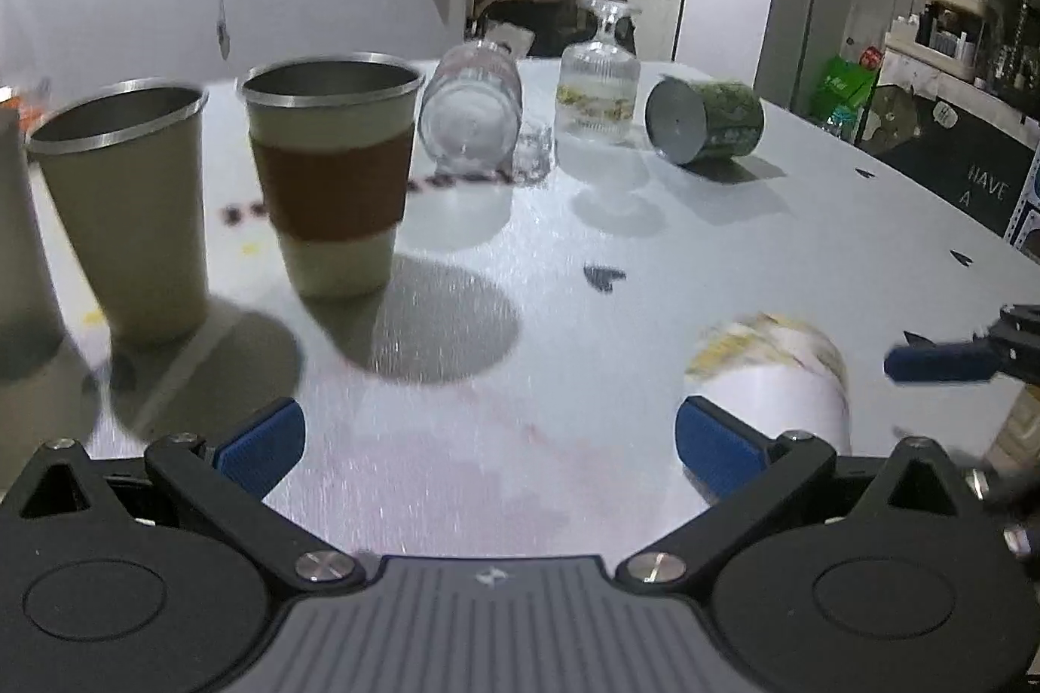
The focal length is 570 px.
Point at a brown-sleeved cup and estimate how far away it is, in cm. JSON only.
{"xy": [330, 124], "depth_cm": 21.0}
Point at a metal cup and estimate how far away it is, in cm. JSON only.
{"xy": [120, 155], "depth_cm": 17.1}
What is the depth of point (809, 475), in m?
0.077
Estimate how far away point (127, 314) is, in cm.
21.5
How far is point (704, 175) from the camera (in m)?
0.451
